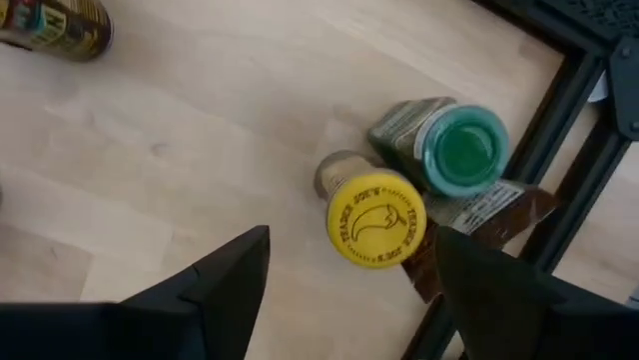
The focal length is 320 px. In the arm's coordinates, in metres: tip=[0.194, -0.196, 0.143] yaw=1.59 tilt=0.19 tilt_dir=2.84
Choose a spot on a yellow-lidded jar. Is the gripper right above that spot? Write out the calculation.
Yellow-lidded jar: pixel (375, 218)
Spot straight below the gripper: (337, 204)
Offset right in the image ≈ 0.019 m
Offset up in the image ≈ -0.006 m
Image right, in the arm's axes = (cos(yaw), sin(yaw)) = (cos(1.59), sin(1.59)) = (-0.019, 1.000)
Image up, in the arm's axes = (-sin(yaw), cos(yaw)) = (-1.000, -0.019)
Move = offset right · image right + offset up · image up = 0.019 · (-0.019, 1.000) + (-0.006) · (-1.000, -0.019) = (0.006, 0.019) m
Target = tip + move = (0.194, -0.196) + (0.006, 0.019) = (0.200, -0.177) m
Distance to move = √(0.006² + 0.019²) = 0.01992 m
Lined up (within 0.02 m)? 0.01992 < 0.02, so yes
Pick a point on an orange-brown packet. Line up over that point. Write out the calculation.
Orange-brown packet: pixel (489, 207)
Spot straight below the gripper: (337, 204)
Offset right in the image ≈ 0.081 m
Offset up in the image ≈ -0.005 m
Image right, in the arm's axes = (cos(yaw), sin(yaw)) = (cos(1.59), sin(1.59)) = (-0.019, 1.000)
Image up, in the arm's axes = (-sin(yaw), cos(yaw)) = (-1.000, -0.019)
Move = offset right · image right + offset up · image up = 0.081 · (-0.019, 1.000) + (-0.005) · (-1.000, -0.019) = (0.003, 0.081) m
Target = tip + move = (0.194, -0.196) + (0.003, 0.081) = (0.197, -0.115) m
Distance to move = √(0.003² + 0.081²) = 0.081 m
Already lined up (within 0.02 m)? 0.081 ≥ 0.02, so no
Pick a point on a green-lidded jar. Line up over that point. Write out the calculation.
Green-lidded jar: pixel (461, 150)
Spot straight below the gripper: (337, 204)
Offset right in the image ≈ 0.061 m
Offset up in the image ≈ 0.026 m
Image right, in the arm's axes = (cos(yaw), sin(yaw)) = (cos(1.59), sin(1.59)) = (-0.019, 1.000)
Image up, in the arm's axes = (-sin(yaw), cos(yaw)) = (-1.000, -0.019)
Move = offset right · image right + offset up · image up = 0.061 · (-0.019, 1.000) + 0.026 · (-1.000, -0.019) = (-0.027, 0.061) m
Target = tip + move = (0.194, -0.196) + (-0.027, 0.061) = (0.167, -0.135) m
Distance to move = √((-0.027)² + 0.061²) = 0.067 m
Already lined up (within 0.02 m)? 0.067 ≥ 0.02, so no
